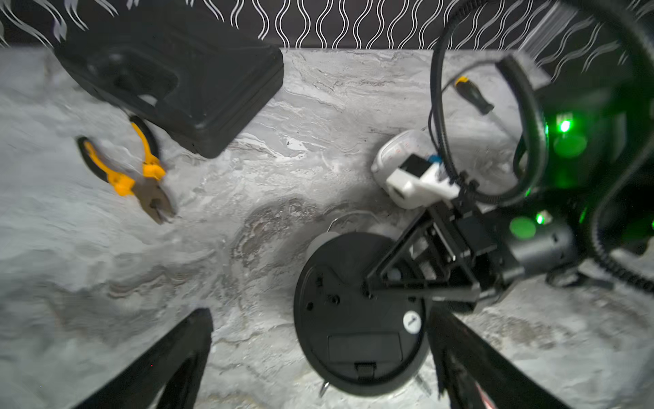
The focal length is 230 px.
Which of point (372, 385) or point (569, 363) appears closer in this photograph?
point (372, 385)

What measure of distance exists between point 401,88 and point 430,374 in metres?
0.436

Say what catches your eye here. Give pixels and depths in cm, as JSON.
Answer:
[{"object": "battery cover", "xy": [364, 349], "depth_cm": 16.9}]

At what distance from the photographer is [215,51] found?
31.7cm

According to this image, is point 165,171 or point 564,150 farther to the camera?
point 165,171

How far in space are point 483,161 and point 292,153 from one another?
1.084 ft

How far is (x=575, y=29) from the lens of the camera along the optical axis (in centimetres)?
55.0

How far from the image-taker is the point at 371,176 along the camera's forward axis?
344 mm

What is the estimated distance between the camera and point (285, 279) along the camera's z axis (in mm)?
258

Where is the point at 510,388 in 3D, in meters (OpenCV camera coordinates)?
(0.047, 0.046, 0.057)

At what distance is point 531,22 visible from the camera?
585mm

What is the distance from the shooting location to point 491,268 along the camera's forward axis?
0.159m

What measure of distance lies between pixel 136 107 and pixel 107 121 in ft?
0.212

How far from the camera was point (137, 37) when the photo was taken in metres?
0.303

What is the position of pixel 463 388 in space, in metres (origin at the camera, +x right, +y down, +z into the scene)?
(0.049, 0.063, 0.079)

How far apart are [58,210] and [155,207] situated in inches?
4.02

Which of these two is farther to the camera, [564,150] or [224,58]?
[224,58]

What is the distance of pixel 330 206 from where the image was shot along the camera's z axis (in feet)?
1.013
